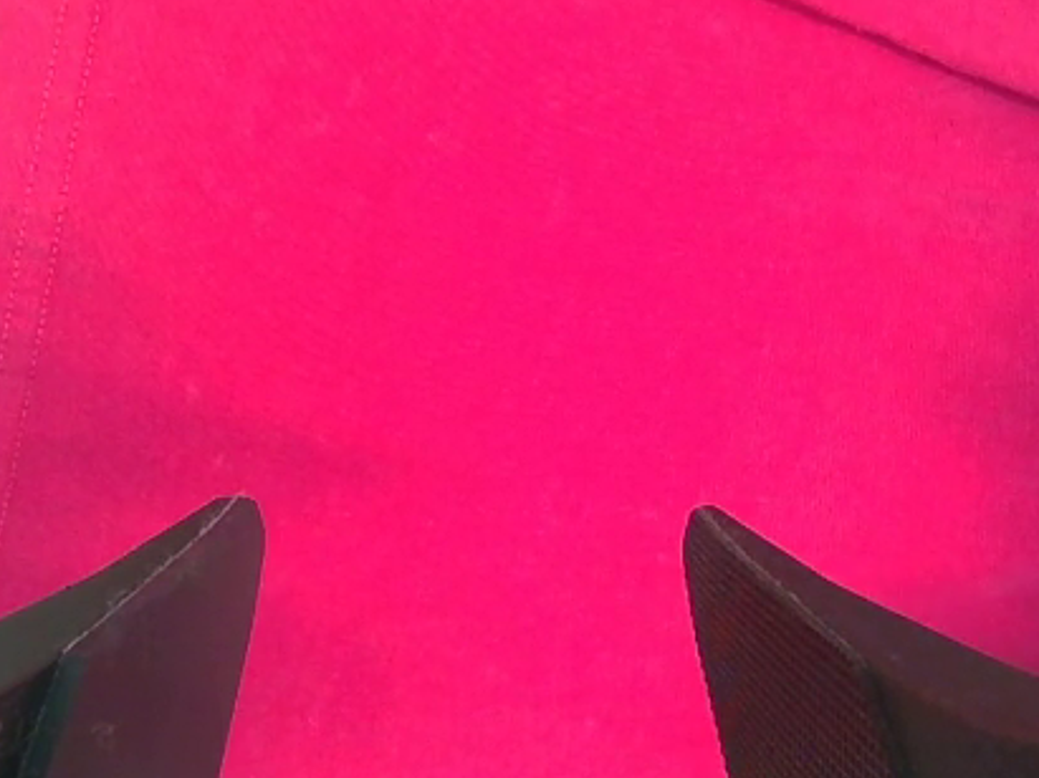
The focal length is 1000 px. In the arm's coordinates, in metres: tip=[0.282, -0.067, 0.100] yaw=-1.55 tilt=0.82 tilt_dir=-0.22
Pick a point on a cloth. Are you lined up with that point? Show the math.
Cloth: pixel (489, 185)
Going straight down, the gripper lands at: (380, 455)
Offset right in the image ≈ 0.024 m
Offset up in the image ≈ 0.062 m
Image right, in the arm's axes = (cos(yaw), sin(yaw)) = (cos(-1.55), sin(-1.55)) = (0.021, -1.000)
Image up, in the arm's axes = (-sin(yaw), cos(yaw)) = (1.000, 0.021)
Move = offset right · image right + offset up · image up = 0.024 · (0.021, -1.000) + 0.062 · (1.000, 0.021) = (0.063, -0.023) m
New position = tip + move = (0.282, -0.067) + (0.063, -0.023) = (0.345, -0.090) m
Length of the move = √(0.063² + (-0.023)²) = 0.067 m
Lined up (within 0.02 m)? 0.067 ≥ 0.02, so no
